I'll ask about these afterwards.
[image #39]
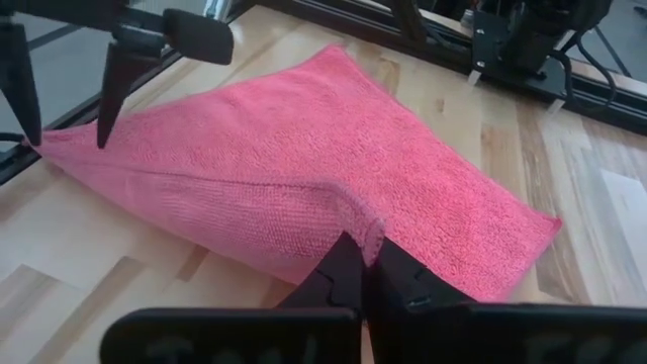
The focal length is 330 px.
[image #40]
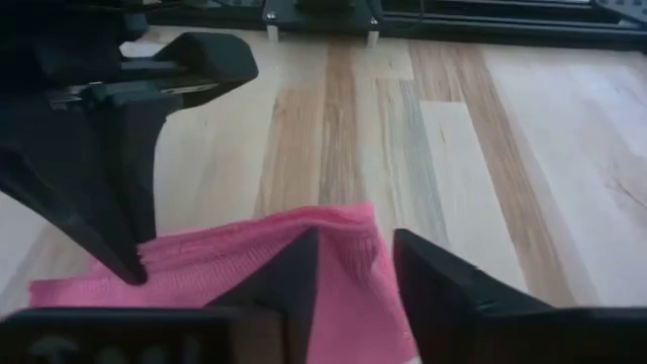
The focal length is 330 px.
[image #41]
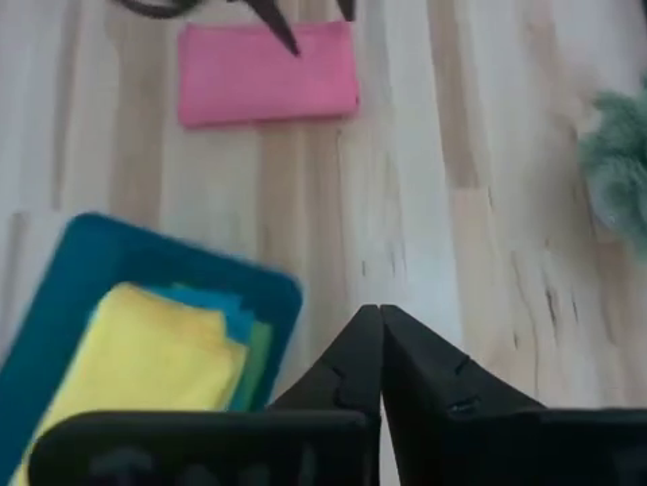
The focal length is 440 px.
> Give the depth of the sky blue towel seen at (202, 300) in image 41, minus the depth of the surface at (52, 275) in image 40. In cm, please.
14.7 cm
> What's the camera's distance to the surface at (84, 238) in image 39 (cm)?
around 19.7 cm
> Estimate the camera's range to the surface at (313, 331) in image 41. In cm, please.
around 37.1 cm
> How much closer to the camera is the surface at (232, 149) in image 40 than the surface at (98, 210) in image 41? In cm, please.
14.3 cm
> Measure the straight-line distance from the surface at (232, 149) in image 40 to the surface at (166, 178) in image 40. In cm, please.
around 5.2 cm
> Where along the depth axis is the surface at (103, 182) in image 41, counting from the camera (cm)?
around 40.7 cm
